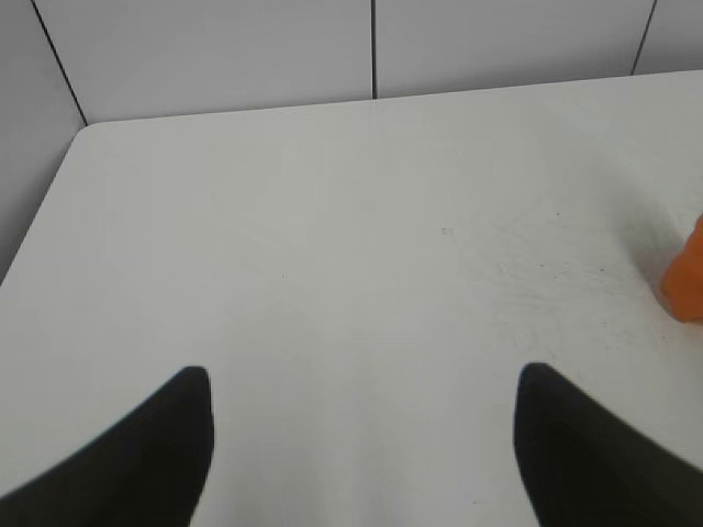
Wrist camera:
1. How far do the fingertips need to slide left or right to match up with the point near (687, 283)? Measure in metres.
right 0.242 meters
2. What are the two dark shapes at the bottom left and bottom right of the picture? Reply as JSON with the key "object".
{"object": "gripper fingers"}
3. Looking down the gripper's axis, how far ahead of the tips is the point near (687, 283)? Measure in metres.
0.269 meters
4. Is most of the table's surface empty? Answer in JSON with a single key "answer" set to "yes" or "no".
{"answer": "yes"}
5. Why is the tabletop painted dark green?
The tabletop isn't dark green; it's white or pale grey.
